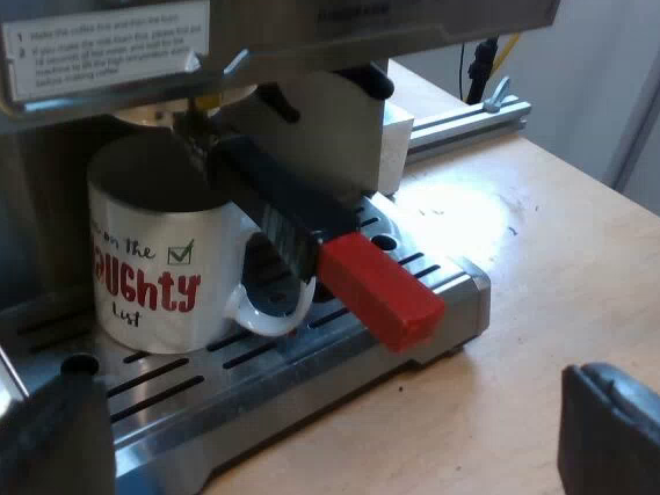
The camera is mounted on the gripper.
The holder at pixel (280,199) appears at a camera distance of 26.3 cm.
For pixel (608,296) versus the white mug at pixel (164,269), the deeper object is pixel (608,296).
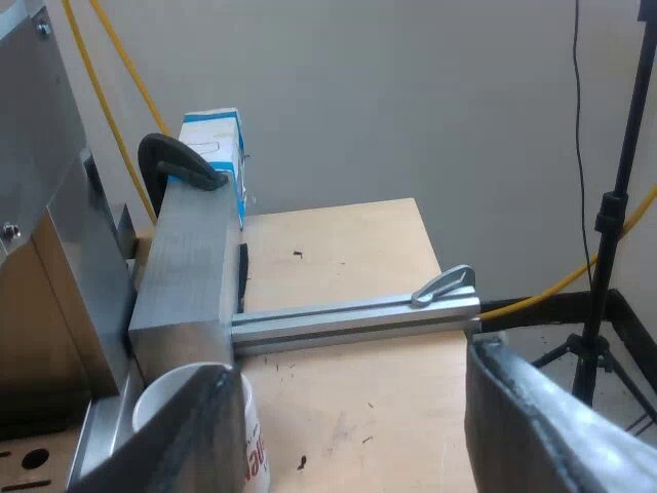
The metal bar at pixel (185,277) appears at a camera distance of 58.5 cm.
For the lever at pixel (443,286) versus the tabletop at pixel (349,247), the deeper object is the tabletop.
